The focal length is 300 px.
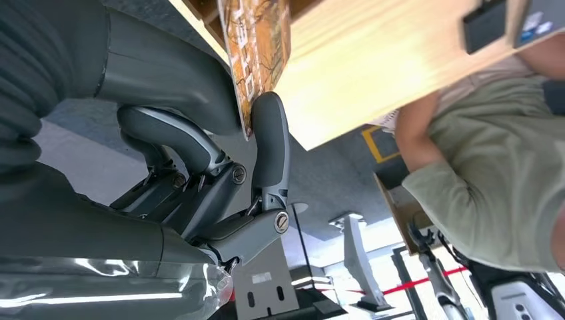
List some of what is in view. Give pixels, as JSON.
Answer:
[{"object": "patterned card", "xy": [261, 47]}]

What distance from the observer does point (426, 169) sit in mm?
663

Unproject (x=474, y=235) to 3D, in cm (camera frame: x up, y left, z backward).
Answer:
(-15.2, -38.5, -59.4)

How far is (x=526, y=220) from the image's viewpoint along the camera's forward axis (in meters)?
0.547

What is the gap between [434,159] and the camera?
668mm

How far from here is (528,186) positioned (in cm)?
55.7

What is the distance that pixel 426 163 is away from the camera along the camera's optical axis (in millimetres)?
670

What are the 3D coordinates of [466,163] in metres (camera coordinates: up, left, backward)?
(-0.008, -0.406, -0.656)

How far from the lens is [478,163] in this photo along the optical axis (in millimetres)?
633

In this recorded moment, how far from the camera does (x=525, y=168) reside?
1.862 feet

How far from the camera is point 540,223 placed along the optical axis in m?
0.535
